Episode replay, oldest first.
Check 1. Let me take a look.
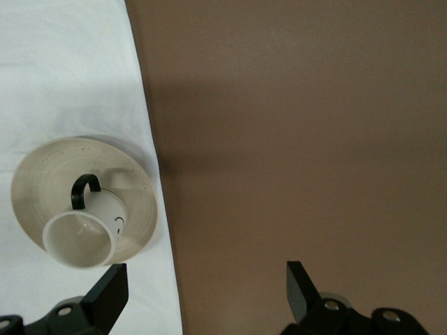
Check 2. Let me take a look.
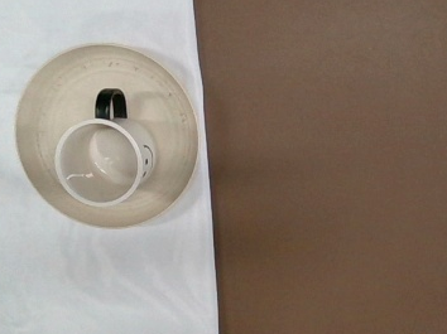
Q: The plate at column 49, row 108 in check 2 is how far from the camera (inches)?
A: 23.6
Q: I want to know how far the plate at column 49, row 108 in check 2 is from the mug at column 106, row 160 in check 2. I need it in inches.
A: 3.7
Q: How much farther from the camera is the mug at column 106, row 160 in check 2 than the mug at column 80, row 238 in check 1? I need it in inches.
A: 6.7
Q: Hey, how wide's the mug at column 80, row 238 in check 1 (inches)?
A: 3.2
